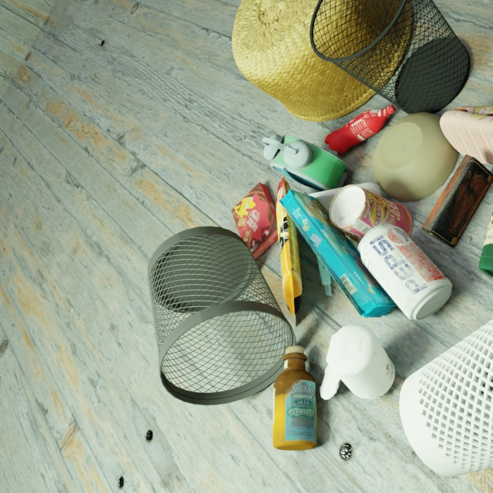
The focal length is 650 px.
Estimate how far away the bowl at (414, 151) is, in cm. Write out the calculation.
Edges: (376, 181), (450, 144)
Actual size ~ 13.2 cm
Size in pixels = sqrt((450 - 376)**2 + (181 - 144)**2) = 83 px
Depth = focal length * actual size / size in pixels = 650 * 13.2 / 83 = 103.4 cm
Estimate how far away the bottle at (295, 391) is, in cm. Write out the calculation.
Edges: (295, 345), (294, 450)
Actual size ~ 16.4 cm
Size in pixels = sqrt((295 - 294)**2 + (450 - 345)**2) = 105 px
Depth = focal length * actual size / size in pixels = 650 * 16.4 / 105 = 101.5 cm
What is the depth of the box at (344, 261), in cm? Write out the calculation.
Edges: (292, 189), (380, 316)
Actual size ~ 23.5 cm
Size in pixels = sqrt((380 - 292)**2 + (316 - 189)**2) = 155 px
Depth = focal length * actual size / size in pixels = 650 * 23.5 / 155 = 98.5 cm
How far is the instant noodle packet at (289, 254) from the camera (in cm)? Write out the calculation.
Edges: (282, 177), (294, 315)
Actual size ~ 23.3 cm
Size in pixels = sqrt((294 - 282)**2 + (315 - 177)**2) = 139 px
Depth = focal length * actual size / size in pixels = 650 * 23.3 / 139 = 109.0 cm
